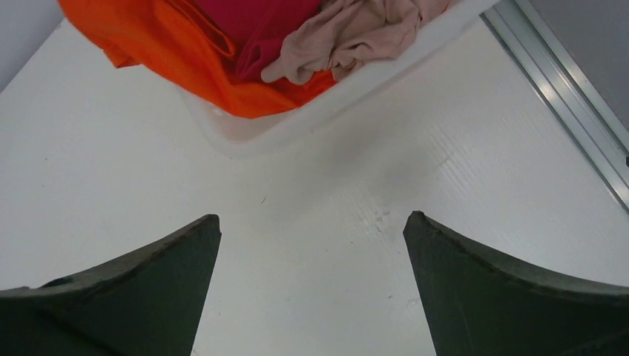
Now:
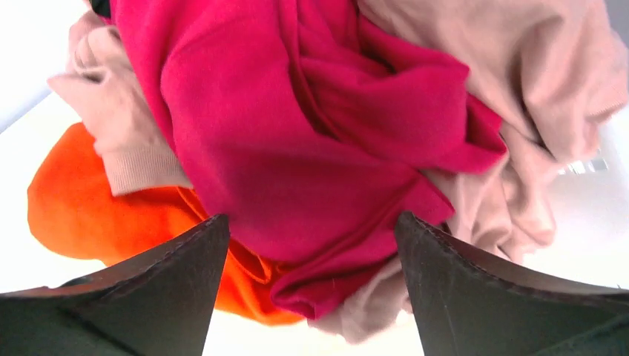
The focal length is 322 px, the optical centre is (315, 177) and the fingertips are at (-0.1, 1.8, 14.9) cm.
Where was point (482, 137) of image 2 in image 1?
out of view
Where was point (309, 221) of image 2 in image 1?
out of view
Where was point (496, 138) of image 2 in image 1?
out of view
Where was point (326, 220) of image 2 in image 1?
out of view
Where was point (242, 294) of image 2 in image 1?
[213, 68]
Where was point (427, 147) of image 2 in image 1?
out of view
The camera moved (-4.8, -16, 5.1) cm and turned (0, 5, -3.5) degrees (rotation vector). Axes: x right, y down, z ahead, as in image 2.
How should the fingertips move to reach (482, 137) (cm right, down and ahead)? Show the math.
Match in image 1: out of view, so can't triangulate
Depth ≈ 14.2 cm
Right of the camera = (x − centre x) × depth / focal length = (482 − 315) × 14.2 / 322 = 7.4 cm
Down from the camera = (y − centre y) × depth / focal length = (137 − 177) × 14.2 / 322 = -1.8 cm
Offset = (right, down, depth) − fingertips = (7.4, -1.8, 14.2) − (-0.1, 1.8, 14.9) = (7.5, -3.6, -0.7) cm
If I closed now, would that point be between the fingertips? no
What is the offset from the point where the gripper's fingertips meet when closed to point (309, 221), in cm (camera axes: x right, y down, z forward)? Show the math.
Match in image 1: out of view, so can't triangulate
Depth ≈ 16.0 cm
Right of the camera = (x − centre x) × depth / focal length = (309 − 315) × 16.0 / 322 = -0.3 cm
Down from the camera = (y − centre y) × depth / focal length = (221 − 177) × 16.0 / 322 = 2.2 cm
Offset = (right, down, depth) − fingertips = (-0.3, 2.2, 16.0) − (-0.1, 1.8, 14.9) = (-0.2, 0.4, 1.1) cm
If I closed now, would that point be between the fingertips? maybe
